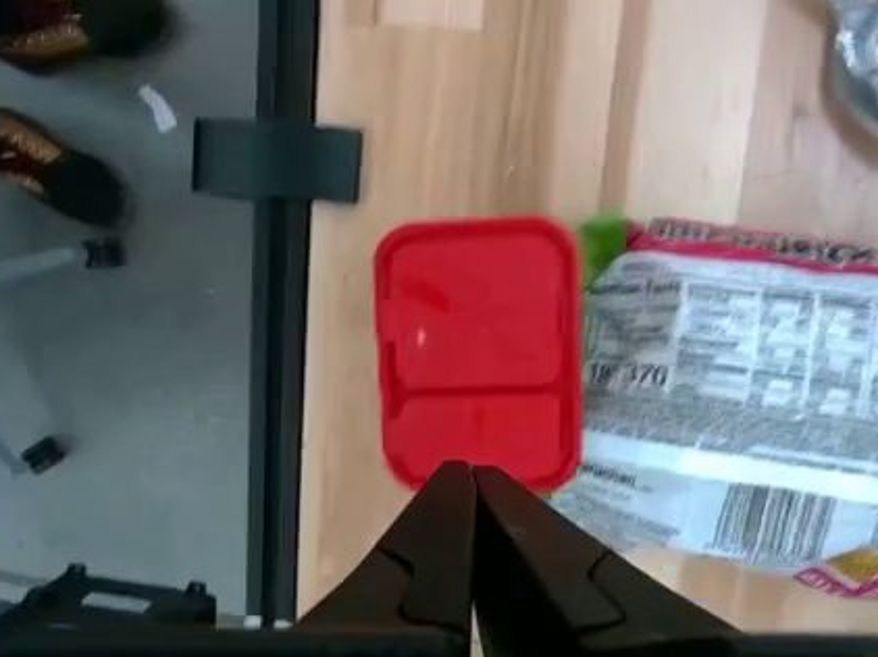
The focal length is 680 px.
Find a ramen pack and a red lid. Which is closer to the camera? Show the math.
Ramen pack: pixel (787, 406), depth ≈ 18.5 cm
Red lid: pixel (477, 356), depth ≈ 15.4 cm
Comparison: 15.4 < 18.5
Closer: red lid
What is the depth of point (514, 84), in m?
0.219
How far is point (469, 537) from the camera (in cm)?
7.7
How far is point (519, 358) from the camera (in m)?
0.153
